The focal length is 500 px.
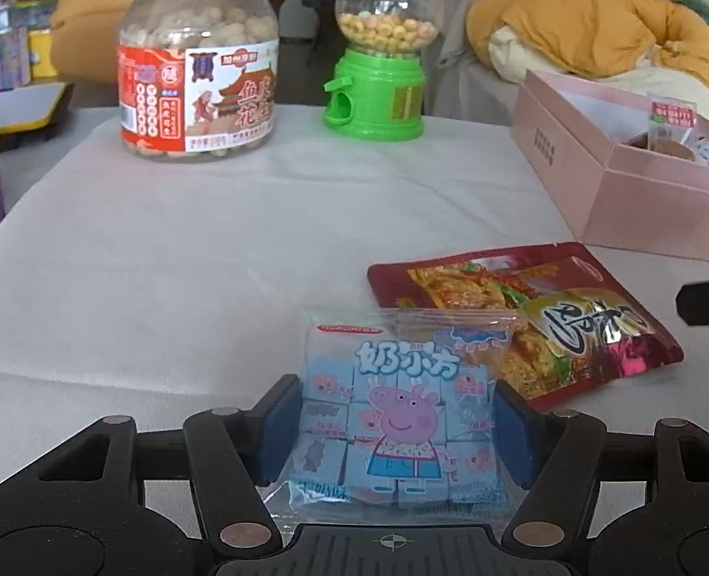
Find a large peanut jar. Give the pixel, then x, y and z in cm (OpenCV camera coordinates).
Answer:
(199, 54), at (-9.8, -14.3, 27.4)

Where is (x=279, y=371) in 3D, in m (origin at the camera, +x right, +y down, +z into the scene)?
(-0.028, 0.030, 0.179)

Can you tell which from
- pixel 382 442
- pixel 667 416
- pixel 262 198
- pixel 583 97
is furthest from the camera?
pixel 583 97

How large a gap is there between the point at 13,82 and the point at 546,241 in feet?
10.096

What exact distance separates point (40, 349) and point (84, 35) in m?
1.450

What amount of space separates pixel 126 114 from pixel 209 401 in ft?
0.784

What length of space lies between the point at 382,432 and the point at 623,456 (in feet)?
0.225

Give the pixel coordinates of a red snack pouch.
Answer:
[522,316]

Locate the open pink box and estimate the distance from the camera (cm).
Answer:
(655,178), 25.1 cm

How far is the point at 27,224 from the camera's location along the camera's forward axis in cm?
23.8

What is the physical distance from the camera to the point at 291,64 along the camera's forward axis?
275.5 centimetres

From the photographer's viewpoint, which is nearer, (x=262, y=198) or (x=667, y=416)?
(x=667, y=416)

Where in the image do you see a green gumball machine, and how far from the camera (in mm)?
(382, 52), 356 mm

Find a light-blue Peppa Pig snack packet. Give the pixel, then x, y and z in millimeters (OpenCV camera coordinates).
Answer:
(400, 410), at (13, 35, 138)

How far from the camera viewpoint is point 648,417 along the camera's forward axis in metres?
0.171

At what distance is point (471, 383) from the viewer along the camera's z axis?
14.2cm

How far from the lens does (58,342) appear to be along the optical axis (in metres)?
0.174

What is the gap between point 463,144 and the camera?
1.291 ft

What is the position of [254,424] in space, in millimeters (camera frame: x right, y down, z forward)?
(-22, 29, 103)

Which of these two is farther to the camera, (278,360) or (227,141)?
(227,141)

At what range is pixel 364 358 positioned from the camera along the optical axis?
0.494ft

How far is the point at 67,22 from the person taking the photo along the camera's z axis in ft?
3.811
